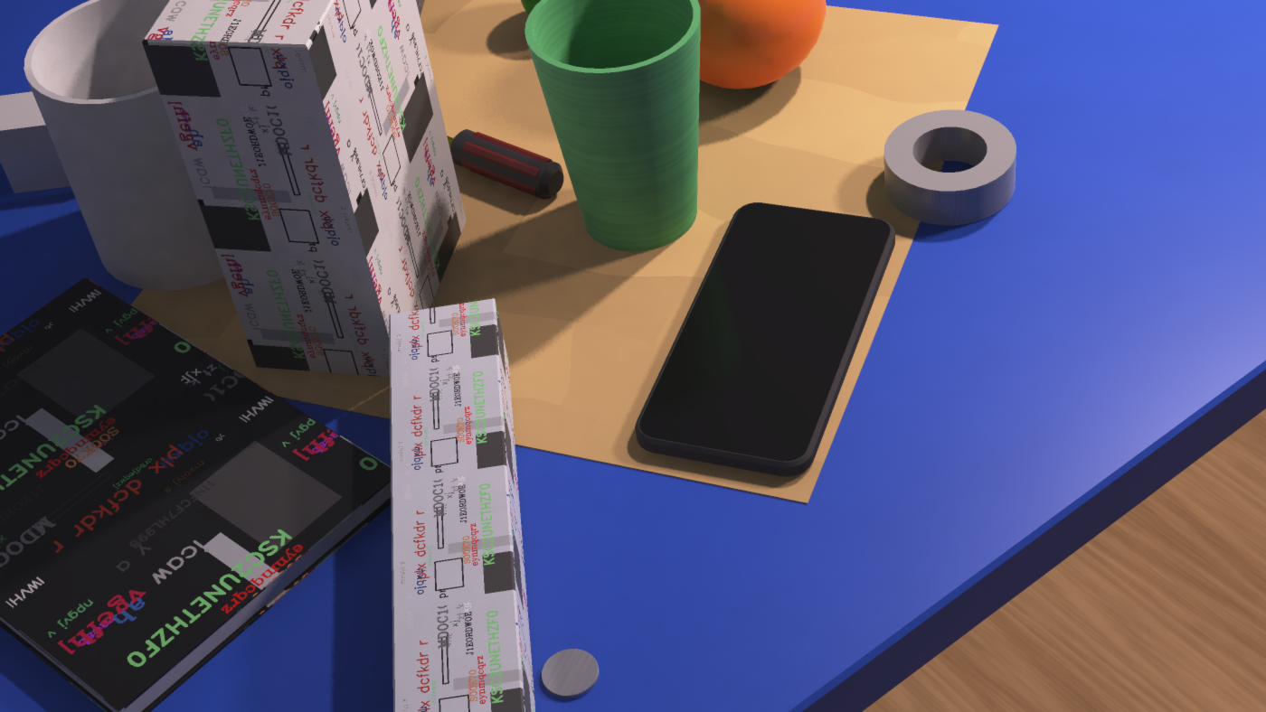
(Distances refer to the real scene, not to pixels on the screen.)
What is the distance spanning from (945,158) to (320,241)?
285mm

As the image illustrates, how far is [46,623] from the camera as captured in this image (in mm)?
704

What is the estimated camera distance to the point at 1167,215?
0.811 m

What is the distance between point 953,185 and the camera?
2.659 ft

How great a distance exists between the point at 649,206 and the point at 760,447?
0.135 meters

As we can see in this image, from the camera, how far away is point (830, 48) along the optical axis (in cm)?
92.4

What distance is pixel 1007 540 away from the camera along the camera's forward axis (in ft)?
2.280

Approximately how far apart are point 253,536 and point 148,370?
0.113 meters

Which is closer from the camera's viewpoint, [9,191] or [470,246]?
[470,246]

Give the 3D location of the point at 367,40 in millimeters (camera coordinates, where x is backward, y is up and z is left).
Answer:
(-731, 121, 101)

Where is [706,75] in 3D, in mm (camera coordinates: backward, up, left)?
(-883, 130, -34)

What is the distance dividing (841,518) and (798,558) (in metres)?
0.025

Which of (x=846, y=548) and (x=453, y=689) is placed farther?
(x=846, y=548)

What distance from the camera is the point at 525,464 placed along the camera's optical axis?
750 millimetres

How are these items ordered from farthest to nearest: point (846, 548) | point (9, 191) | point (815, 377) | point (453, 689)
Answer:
point (9, 191) → point (815, 377) → point (846, 548) → point (453, 689)

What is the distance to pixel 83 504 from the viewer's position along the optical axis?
74.6 cm

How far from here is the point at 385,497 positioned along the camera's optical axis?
2.434ft

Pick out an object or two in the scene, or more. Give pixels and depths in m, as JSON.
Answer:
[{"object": "phone", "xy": [768, 340], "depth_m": 0.772}, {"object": "box", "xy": [313, 167], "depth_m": 0.717}]
